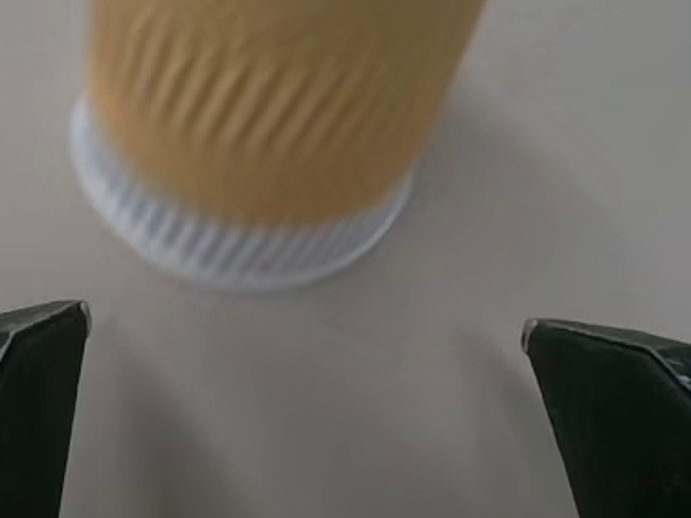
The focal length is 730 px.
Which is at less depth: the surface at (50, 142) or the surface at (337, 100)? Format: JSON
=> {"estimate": "surface at (337, 100)"}
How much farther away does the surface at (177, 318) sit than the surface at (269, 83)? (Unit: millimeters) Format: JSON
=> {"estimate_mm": 36}
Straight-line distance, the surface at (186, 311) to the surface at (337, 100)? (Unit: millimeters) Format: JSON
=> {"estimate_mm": 55}
